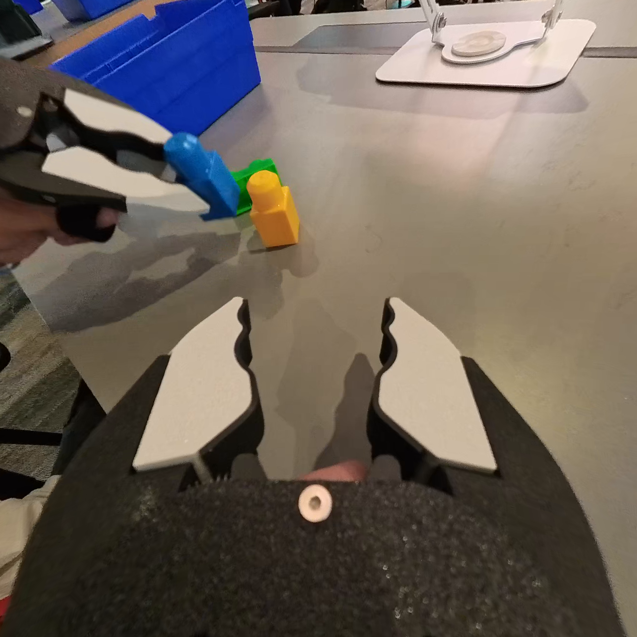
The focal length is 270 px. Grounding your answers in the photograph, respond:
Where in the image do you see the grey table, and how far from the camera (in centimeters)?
(448,224), 22.3 centimeters

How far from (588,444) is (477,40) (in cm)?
48.1

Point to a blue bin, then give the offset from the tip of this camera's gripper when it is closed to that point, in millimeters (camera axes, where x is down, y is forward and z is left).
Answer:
(179, 62), offset (-317, 197, 177)

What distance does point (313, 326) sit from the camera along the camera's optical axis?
0.660 feet

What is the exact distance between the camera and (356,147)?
0.307 m

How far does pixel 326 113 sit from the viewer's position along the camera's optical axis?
0.362m

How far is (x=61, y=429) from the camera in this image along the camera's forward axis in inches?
41.61

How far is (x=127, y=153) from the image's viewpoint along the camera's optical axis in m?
0.205

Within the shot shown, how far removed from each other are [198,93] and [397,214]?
357 mm

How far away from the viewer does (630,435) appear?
0.132m

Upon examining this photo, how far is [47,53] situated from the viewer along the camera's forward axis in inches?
19.13

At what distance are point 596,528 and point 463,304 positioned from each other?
4.90 inches

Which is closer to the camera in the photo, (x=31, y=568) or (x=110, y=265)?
(x=31, y=568)

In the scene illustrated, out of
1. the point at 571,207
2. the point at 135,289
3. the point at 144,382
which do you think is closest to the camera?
the point at 144,382

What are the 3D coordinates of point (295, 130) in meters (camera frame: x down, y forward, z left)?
(-0.251, 0.356, 0.031)

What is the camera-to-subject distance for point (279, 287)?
0.746 feet

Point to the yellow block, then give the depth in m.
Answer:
[274,213], 0.221 m

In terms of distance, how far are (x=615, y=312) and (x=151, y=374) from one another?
0.245 meters

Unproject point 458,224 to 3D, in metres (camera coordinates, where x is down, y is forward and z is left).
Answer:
(-0.078, 0.221, -0.116)

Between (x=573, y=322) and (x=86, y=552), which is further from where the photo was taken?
(x=573, y=322)
